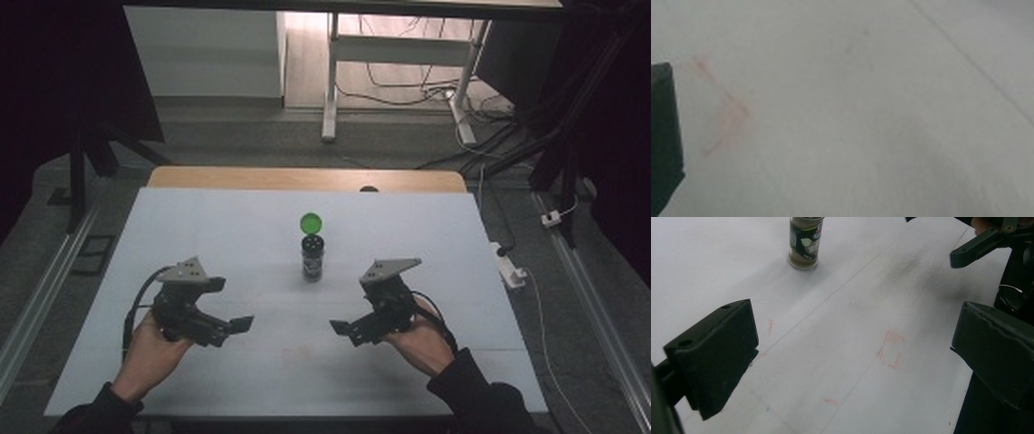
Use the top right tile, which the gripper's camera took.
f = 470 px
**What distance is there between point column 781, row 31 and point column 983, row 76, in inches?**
My estimate is 3.6 in.

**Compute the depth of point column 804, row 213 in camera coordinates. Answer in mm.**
Roughly 179 mm from the viewpoint.

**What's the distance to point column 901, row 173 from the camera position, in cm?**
It's roughly 17.8 cm from the lens.

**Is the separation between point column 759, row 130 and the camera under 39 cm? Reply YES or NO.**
YES

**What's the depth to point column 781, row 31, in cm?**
I'd say 21.1 cm.

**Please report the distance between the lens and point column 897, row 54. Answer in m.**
The depth is 0.196 m.

